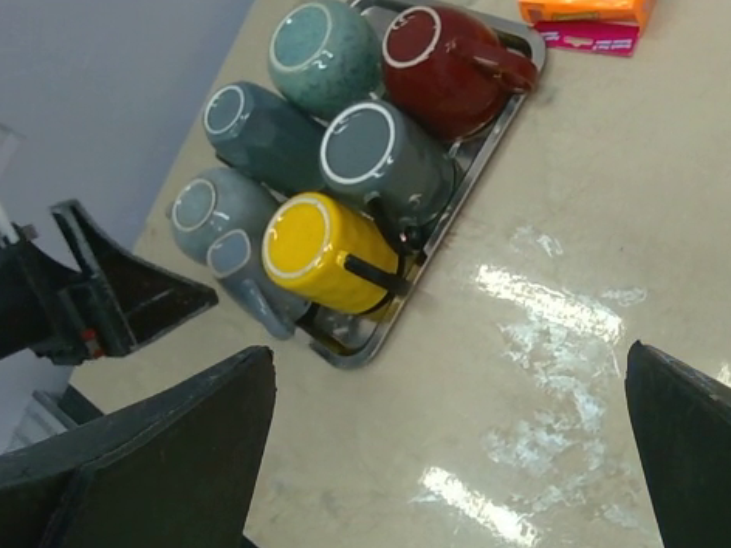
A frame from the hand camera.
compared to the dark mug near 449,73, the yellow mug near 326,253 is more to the left in this shot.
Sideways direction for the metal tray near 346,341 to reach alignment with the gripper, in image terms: right.
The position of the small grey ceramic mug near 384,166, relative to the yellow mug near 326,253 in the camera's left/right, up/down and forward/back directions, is 4.6 centimeters to the right, 6.7 centimeters up and 0.1 centimeters back.
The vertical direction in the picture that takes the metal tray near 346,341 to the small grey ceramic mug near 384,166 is up.
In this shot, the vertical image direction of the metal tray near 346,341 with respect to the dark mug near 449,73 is down.
